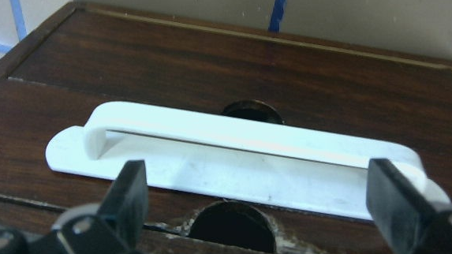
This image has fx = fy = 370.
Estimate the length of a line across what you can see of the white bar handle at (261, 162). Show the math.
Actual span ≈ 20.8 cm
Opposite edges: (62, 131), (444, 191)
Span in pixels = √((444 − 62)² + (191 − 131)²) = 387 px
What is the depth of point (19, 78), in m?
0.24
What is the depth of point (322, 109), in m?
0.25
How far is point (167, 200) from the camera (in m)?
0.18
